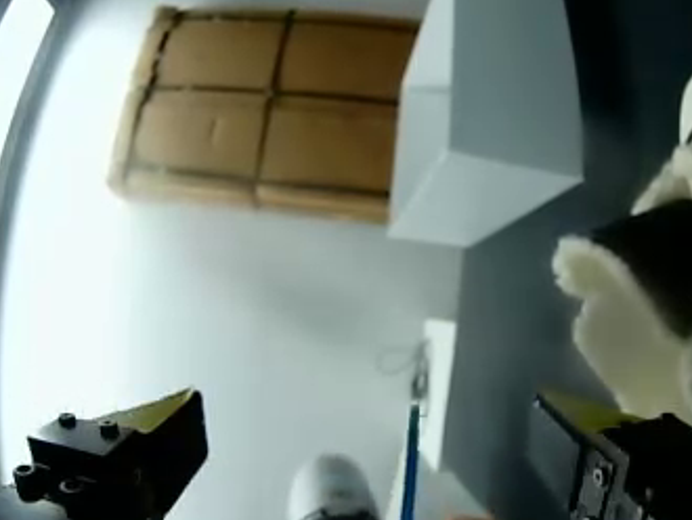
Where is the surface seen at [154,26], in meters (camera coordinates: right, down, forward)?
(-0.824, -0.972, 1.564)

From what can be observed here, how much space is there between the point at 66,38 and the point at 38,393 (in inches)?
64.96

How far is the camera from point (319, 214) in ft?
5.093

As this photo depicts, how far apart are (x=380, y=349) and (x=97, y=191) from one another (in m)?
1.270

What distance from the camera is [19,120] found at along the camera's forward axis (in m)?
1.497

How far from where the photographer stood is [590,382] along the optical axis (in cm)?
32.5

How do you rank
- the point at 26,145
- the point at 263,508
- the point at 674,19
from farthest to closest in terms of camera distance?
the point at 26,145, the point at 263,508, the point at 674,19

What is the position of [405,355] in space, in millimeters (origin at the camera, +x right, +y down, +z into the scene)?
(210, 340, 1549)

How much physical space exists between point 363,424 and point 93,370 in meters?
1.056

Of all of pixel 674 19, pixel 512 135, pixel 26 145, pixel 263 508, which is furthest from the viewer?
pixel 26 145

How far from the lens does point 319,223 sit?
159.2 centimetres

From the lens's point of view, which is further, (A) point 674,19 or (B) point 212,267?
(B) point 212,267

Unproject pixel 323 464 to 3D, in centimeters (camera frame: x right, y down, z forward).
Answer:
(-3.1, 26.3, 52.9)

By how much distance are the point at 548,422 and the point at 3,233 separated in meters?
2.157

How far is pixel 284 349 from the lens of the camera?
153.8 centimetres

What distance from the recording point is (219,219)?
5.213 feet

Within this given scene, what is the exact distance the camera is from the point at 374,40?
5.105 ft

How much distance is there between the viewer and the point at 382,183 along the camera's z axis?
1493 millimetres

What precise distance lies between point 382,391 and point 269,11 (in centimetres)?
153.7

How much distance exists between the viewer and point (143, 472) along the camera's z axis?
0.080 metres

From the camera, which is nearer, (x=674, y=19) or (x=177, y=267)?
(x=674, y=19)

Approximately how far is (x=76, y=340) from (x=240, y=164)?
954 millimetres
